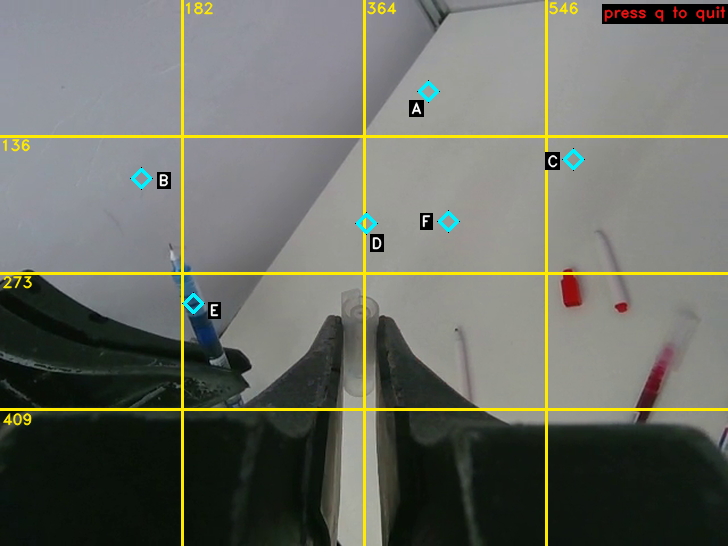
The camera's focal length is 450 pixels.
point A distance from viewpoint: 68.8 centimeters
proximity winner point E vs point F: Point E
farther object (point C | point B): Point B
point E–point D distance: 43.1 centimeters
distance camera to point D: 62.3 centimeters
